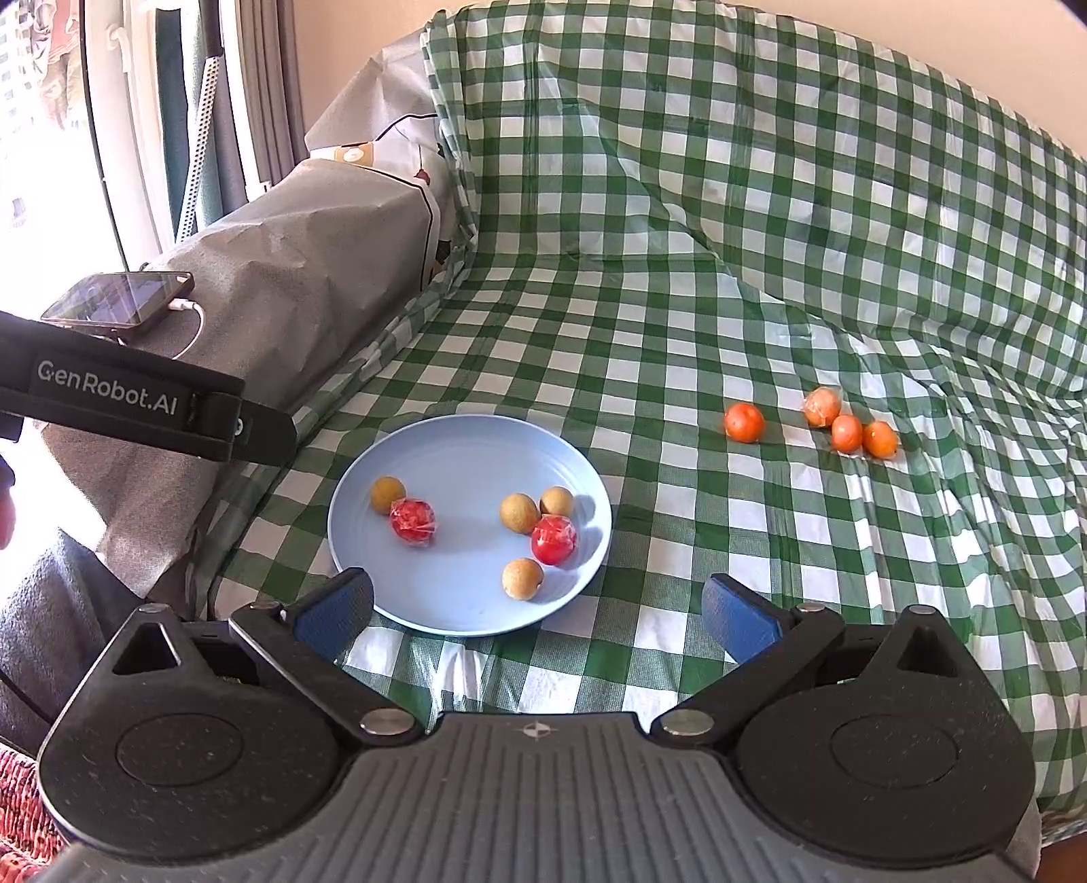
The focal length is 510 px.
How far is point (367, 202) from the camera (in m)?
0.48
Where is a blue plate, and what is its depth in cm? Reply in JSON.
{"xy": [462, 464], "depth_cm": 39.2}
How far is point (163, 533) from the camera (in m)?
0.27
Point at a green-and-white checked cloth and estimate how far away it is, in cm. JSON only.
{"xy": [711, 206], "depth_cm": 58.2}
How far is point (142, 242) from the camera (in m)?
0.79
